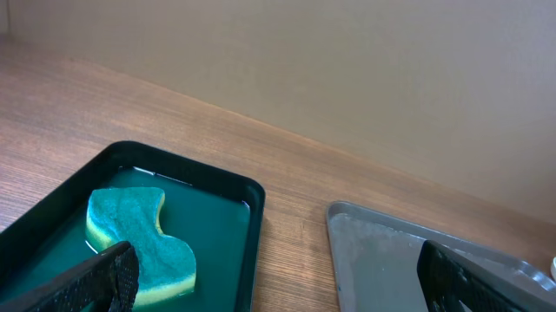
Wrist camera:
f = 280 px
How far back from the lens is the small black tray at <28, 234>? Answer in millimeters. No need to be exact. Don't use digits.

Two hundred seventeen millimetres.

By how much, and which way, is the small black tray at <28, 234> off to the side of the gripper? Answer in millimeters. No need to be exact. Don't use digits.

One hundred ninety-four millimetres to the left.

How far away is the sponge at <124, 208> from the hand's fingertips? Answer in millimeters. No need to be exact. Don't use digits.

Two hundred twelve millimetres.

